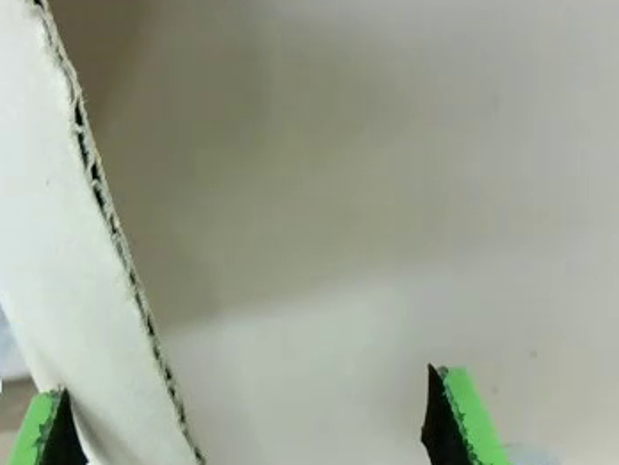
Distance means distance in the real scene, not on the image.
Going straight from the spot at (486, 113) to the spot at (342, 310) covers 0.106 meters.
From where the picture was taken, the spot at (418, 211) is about 0.273 meters away.
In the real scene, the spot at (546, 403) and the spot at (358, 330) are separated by 0.109 meters, point to point.
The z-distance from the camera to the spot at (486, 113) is 0.259 meters.
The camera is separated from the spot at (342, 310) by 0.288 meters.
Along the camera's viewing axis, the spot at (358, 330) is 0.292 meters out.
